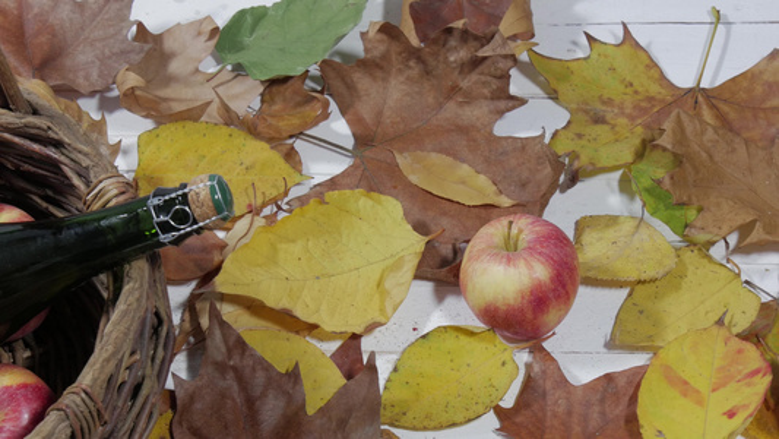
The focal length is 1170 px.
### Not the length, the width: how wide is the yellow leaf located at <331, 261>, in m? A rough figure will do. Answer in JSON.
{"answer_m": 0.08}

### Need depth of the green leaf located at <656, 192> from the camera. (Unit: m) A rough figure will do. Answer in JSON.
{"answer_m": 0.73}

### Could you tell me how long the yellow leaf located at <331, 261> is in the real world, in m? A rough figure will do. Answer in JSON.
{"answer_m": 0.12}

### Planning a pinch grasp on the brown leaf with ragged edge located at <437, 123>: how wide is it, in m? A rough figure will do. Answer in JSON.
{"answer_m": 0.17}

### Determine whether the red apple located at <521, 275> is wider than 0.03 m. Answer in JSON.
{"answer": true}

